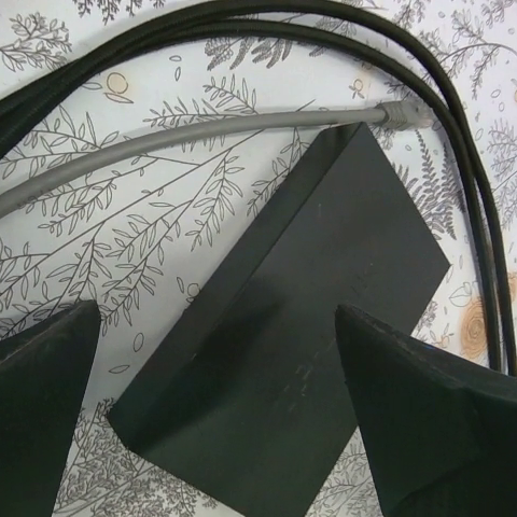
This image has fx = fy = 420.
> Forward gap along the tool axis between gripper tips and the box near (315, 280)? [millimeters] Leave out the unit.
25
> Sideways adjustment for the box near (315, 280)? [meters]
0.041 right
